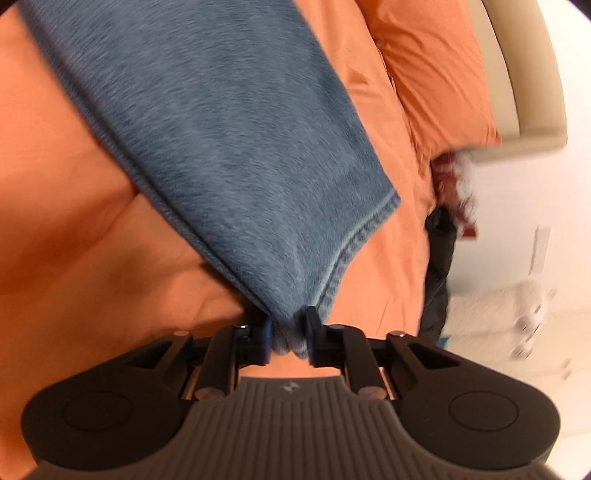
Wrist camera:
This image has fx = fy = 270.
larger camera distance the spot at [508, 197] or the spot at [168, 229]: spot at [508, 197]
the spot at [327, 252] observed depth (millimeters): 178
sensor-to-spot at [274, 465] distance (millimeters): 36
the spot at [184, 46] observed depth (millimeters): 101
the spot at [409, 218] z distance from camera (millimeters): 391
